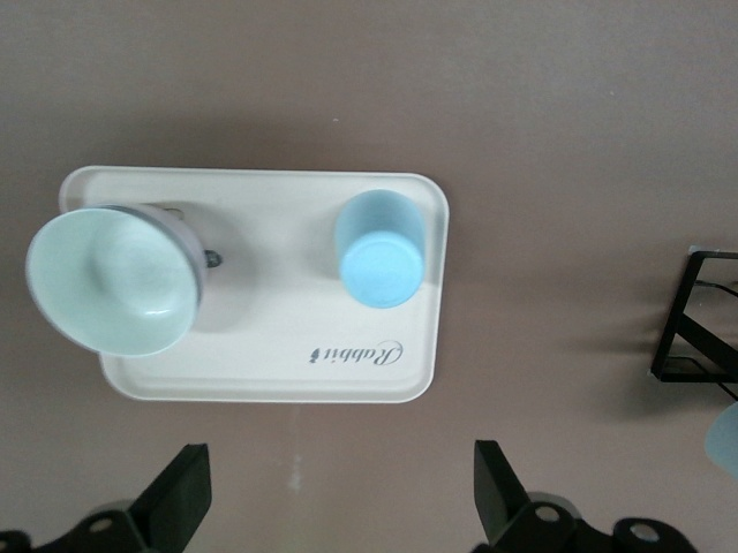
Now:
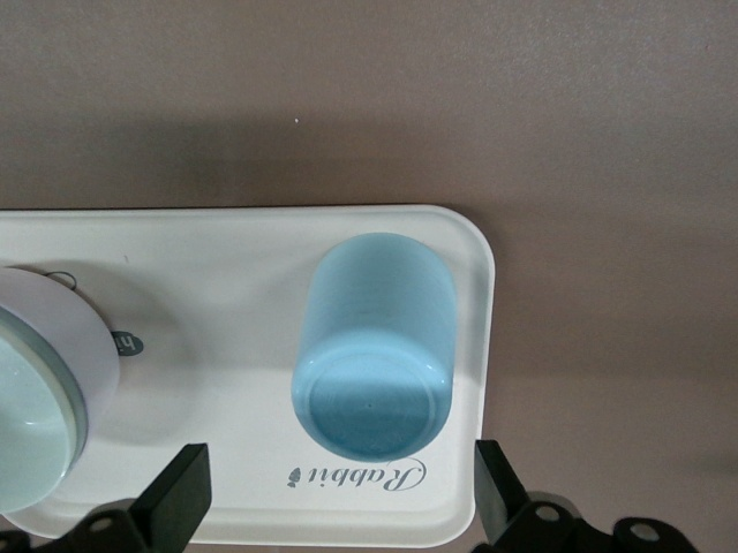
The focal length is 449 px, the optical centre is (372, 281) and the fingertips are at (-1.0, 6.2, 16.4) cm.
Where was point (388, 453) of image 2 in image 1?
[390, 302]
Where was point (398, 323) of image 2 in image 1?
[398, 229]
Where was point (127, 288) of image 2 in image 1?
[216, 221]
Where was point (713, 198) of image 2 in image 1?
[571, 176]
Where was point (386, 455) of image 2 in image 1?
[389, 303]
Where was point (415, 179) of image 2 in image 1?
[404, 158]
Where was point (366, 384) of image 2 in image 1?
[380, 260]
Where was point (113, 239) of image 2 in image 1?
[211, 187]
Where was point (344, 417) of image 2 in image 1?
[368, 280]
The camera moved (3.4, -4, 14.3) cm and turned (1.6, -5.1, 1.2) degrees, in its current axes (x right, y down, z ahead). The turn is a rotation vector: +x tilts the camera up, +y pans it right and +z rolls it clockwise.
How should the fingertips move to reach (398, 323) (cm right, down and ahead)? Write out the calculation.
In image 1: (398, 229)
Lens distortion: small
Without the rotation = (398, 229) rotated by (-1.6, 5.1, -1.2) degrees = (437, 240)
Parallax in y = 240 - 323 = -83 px
Pixels from centre = 240 - 281 = -41 px
Depth = (focal length × move down - pixels from centre × move ahead) / parallax = (449 × (-4) - (-41) × 14.3) / (-83) = (-1796 - (-586.3)) / (-83) = -1209.7 / (-83) = 14.6 cm
Right of the camera = (x - centre x) × depth / focal length = (398 - 372) × 14.6 / 449 = 0.8 cm
Down from the camera = (y - centre y) × depth / focal length = (323 - 281) × 14.6 / 449 = 1.4 cm
From the fingertips = (right, down, depth) - fingertips = (0.8, 1.4, 14.6) - (-1.0, 6.2, 16.4) = (1.8, -4.8, -1.8) cm
Between the fingers? no
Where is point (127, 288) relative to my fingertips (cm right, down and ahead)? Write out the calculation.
In image 1: (216, 221)
Lens distortion: small
Without the rotation = (216, 221) rotated by (-1.6, 5.1, -1.2) degrees = (259, 238)
Parallax in x = 259 - 127 = 132 px
Pixels from centre = 259 - 372 = -113 px
Depth = (focal length × move right - pixels from centre × move ahead) / parallax = (449 × 3.4 - (-113) × 14.3) / 132 = (1526.6 - (-1615.9)) / 132 = 3142.5 / 132 = 23.8 cm
Right of the camera ≈ -13.1 cm
Down from the camera ≈ 0.4 cm
From the fingertips = (right, down, depth) - fingertips = (-13.1, 0.4, 23.8) - (-1.0, 6.2, 16.4) = (-12.1, -5.8, 7.4) cm
Between the fingers? no
